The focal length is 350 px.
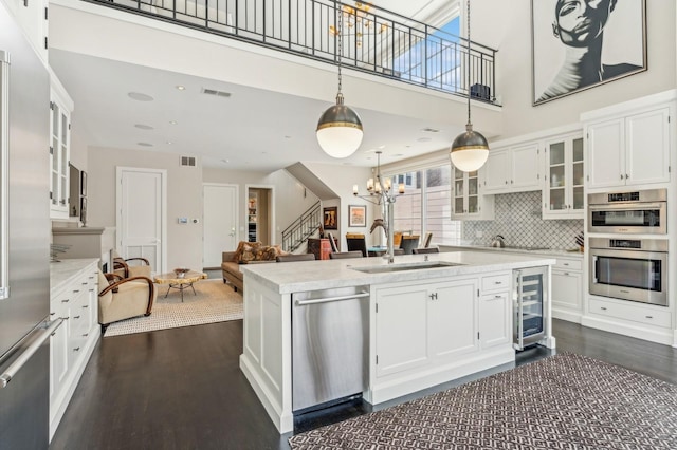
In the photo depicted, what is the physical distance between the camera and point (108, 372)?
10.1 ft

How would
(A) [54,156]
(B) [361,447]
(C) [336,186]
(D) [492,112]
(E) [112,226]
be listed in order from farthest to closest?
1. (C) [336,186]
2. (E) [112,226]
3. (D) [492,112]
4. (A) [54,156]
5. (B) [361,447]

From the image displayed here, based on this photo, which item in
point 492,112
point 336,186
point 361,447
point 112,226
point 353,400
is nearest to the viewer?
point 361,447

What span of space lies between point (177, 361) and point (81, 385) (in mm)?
739

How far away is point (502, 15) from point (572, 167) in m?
3.29

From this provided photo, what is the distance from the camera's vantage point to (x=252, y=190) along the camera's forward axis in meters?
11.8

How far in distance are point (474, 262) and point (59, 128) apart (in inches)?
167

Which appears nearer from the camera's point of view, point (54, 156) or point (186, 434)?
point (186, 434)

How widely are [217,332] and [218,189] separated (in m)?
6.54

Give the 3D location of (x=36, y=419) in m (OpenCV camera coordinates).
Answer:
(-1.31, 0.85, 1.51)

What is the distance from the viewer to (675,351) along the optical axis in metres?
3.59

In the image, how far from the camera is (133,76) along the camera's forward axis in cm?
362

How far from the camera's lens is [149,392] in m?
2.73

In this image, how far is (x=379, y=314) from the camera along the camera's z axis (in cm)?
260

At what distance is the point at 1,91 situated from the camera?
120 cm

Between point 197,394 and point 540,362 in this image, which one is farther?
point 540,362

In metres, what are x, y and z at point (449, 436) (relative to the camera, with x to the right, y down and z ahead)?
(0.68, 1.30, 2.13)

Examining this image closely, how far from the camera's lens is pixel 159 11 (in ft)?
18.6

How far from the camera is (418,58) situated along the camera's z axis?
8.48 meters

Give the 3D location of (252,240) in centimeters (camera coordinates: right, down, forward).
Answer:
(-280, 50, 1132)

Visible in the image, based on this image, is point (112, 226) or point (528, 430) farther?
point (112, 226)

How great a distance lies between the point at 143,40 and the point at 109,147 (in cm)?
467

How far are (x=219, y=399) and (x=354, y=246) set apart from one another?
5923 mm
